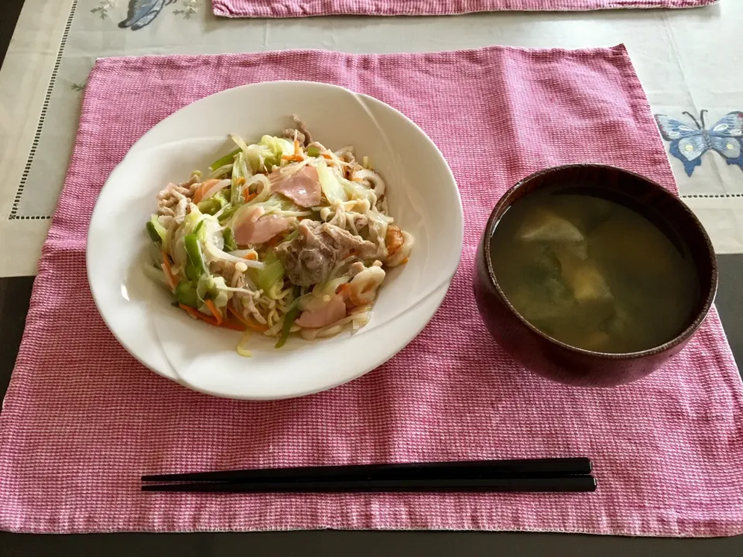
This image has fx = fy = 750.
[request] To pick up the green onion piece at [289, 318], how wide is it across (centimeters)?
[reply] roughly 0.7 cm
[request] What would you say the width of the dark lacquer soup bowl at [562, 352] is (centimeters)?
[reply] roughly 11.6 cm
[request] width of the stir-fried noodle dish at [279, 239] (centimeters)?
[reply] roughly 14.7 cm
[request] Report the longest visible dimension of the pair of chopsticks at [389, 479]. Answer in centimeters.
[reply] roughly 23.4 cm
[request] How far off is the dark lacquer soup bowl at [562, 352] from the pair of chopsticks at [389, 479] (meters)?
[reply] roughly 0.114 m
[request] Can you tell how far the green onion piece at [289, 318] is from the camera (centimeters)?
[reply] roughly 42.4 cm
